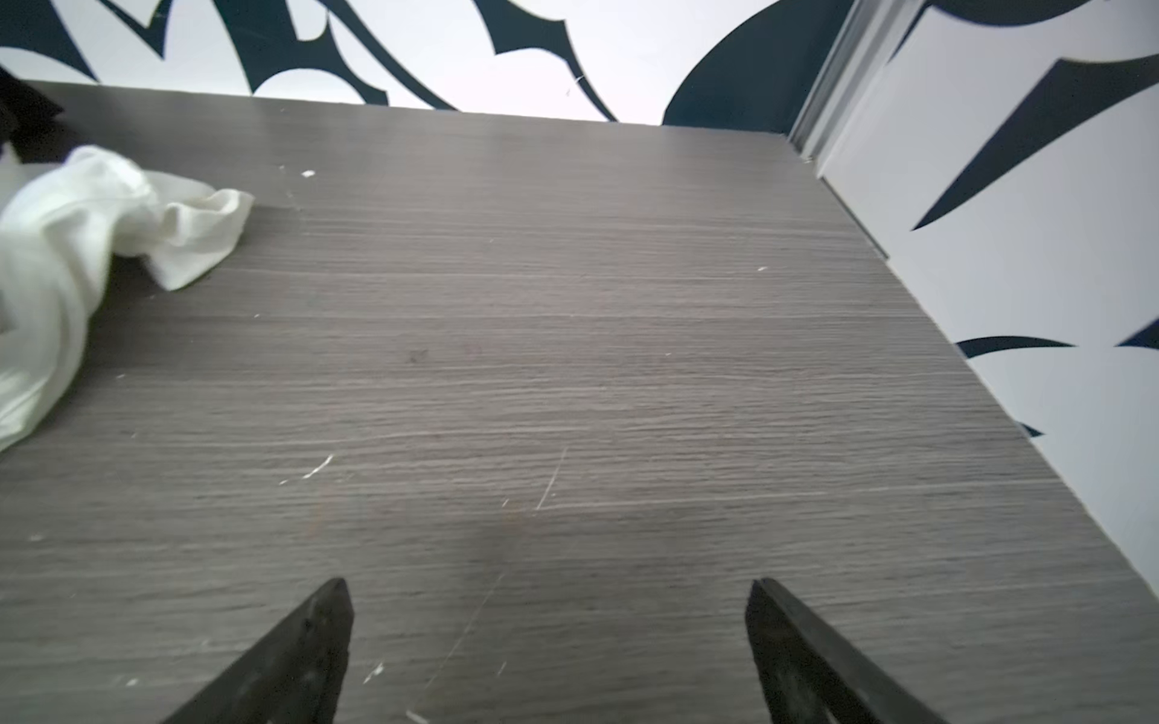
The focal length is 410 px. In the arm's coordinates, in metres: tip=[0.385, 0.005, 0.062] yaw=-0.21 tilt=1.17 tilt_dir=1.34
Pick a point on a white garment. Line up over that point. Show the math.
White garment: at (94, 209)
Going straight down, the gripper lands at: (542, 638)
Offset right in the image ≈ -0.187 m
Offset up in the image ≈ 0.132 m
Image right, in the arm's axes = (cos(yaw), sin(yaw)) = (cos(-0.21), sin(-0.21)) = (0.978, -0.208)
Image up, in the arm's axes = (-sin(yaw), cos(yaw)) = (0.208, 0.978)
Move = offset right × image right + offset up × image up = -0.187 × (0.978, -0.208) + 0.132 × (0.208, 0.978) = (-0.155, 0.168) m
New position = tip + move = (0.385, 0.005) + (-0.155, 0.168) = (0.230, 0.173) m
Length of the move = √((-0.155)² + 0.168²) = 0.229 m
Lined up before moving (within 0.02 m)? 0.229 ≥ 0.02, so no
